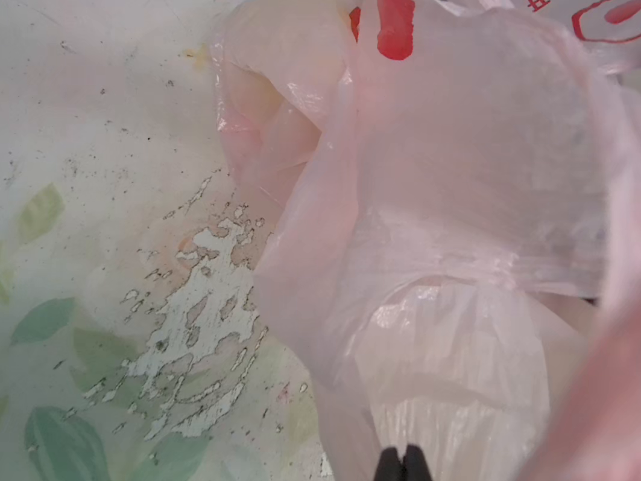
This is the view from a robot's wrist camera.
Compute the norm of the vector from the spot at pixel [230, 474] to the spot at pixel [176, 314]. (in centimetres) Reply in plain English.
Straight-line distance, the spot at pixel [230, 474] to the spot at pixel [176, 314]: 8.1 cm.
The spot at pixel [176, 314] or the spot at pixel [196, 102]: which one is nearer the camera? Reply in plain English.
Between the spot at pixel [176, 314] and the spot at pixel [196, 102], the one more in the foreground is the spot at pixel [176, 314].
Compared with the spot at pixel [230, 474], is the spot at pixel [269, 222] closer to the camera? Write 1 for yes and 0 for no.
0
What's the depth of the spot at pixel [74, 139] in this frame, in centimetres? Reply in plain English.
Measured from the camera, the spot at pixel [74, 139] is 26.5 cm away.
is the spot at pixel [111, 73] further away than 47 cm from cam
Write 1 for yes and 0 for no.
0
